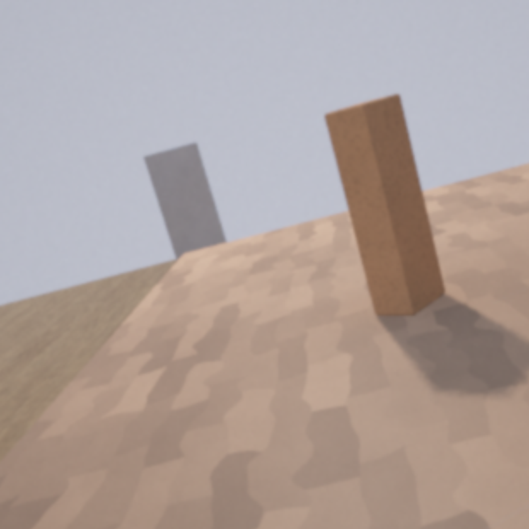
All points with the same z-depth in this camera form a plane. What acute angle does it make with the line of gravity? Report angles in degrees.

11°

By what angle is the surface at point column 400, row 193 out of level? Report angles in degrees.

90°

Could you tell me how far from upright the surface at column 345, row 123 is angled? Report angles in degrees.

0°

